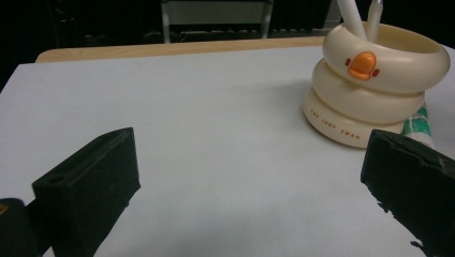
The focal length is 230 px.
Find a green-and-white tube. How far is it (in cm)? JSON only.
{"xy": [415, 129], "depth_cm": 23.3}
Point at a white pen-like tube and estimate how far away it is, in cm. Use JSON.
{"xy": [351, 23], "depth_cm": 20.6}
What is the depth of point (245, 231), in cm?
16.1
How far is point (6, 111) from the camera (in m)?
0.23
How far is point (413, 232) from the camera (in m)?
0.07
